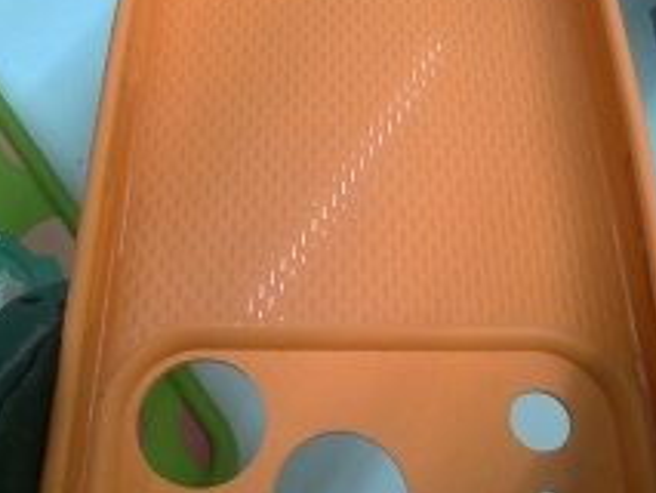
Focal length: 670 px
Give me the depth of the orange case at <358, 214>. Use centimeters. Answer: Its depth is about 8.8 cm.
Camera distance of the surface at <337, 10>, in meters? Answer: That's 0.103 m.
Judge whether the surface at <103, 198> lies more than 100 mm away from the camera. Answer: no
